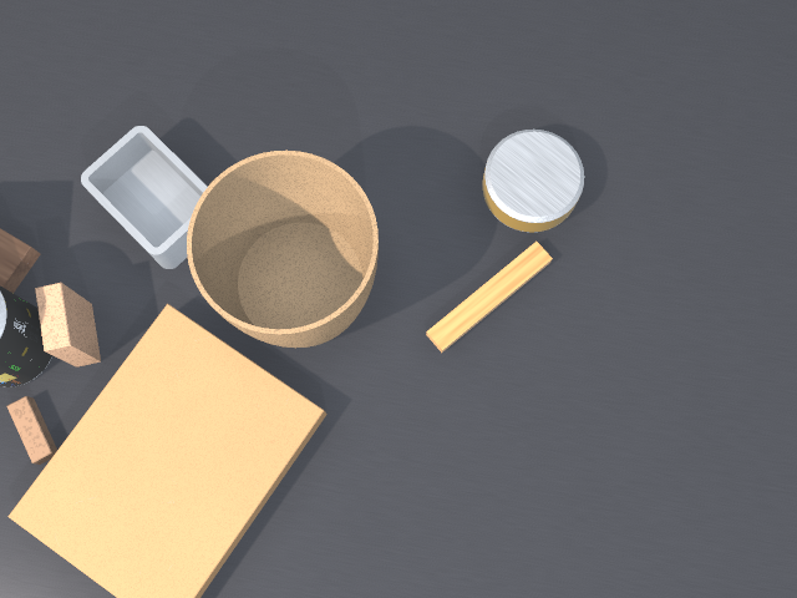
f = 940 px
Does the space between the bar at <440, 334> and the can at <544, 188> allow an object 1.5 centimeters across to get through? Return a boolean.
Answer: false
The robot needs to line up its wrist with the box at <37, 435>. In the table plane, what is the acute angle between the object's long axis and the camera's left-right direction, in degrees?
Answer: approximately 61 degrees
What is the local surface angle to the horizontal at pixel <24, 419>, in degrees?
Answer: approximately 0 degrees
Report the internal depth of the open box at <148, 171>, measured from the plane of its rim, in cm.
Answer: approximately 3.9 centimeters
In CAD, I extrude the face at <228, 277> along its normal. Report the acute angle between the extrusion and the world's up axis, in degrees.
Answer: approximately 80 degrees
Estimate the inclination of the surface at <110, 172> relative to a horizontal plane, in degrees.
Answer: approximately 90 degrees
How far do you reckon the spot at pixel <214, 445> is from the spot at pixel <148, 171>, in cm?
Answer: approximately 25.5 centimeters
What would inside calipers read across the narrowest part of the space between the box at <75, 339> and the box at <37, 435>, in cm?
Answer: approximately 4.3 centimeters
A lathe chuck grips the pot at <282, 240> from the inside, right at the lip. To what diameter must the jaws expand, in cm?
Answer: approximately 13.4 centimeters
